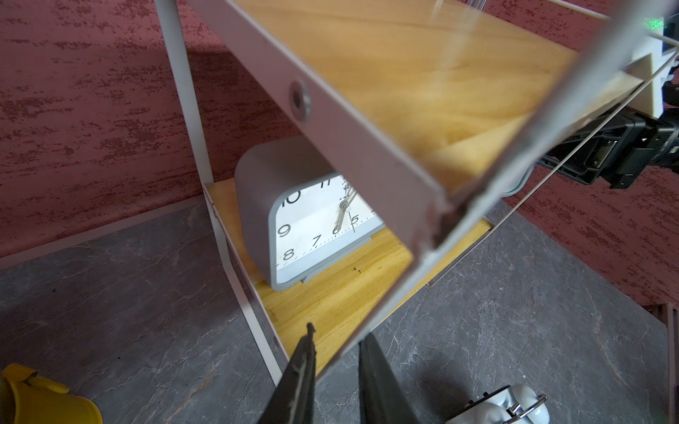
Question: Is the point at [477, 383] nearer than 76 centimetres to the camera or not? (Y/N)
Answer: Y

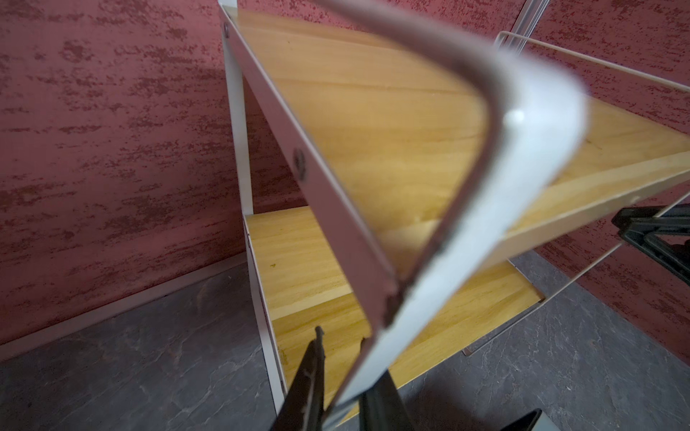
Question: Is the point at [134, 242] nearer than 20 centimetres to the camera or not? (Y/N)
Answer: N

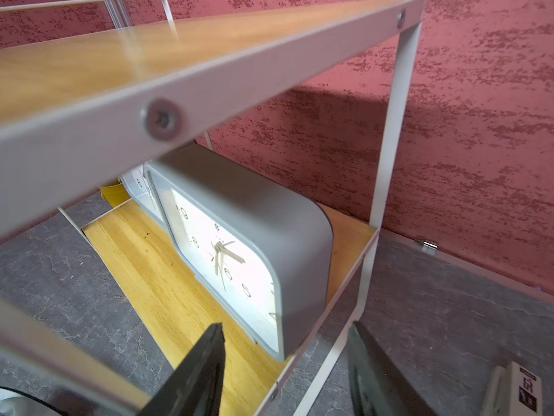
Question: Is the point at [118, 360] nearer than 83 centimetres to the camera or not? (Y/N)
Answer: Y

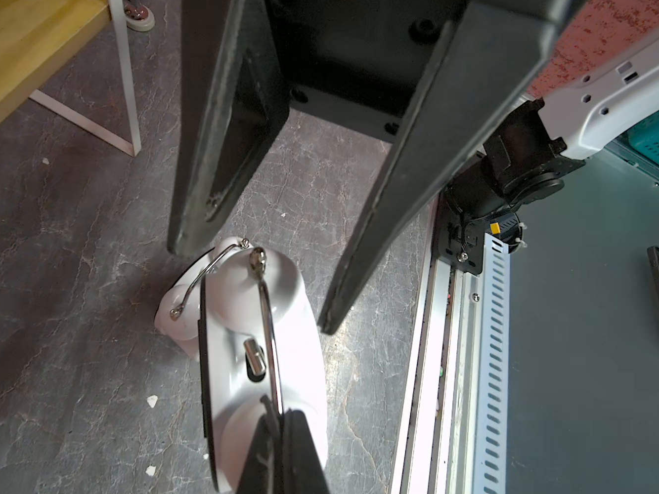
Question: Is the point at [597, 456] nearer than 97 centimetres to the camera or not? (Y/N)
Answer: Y

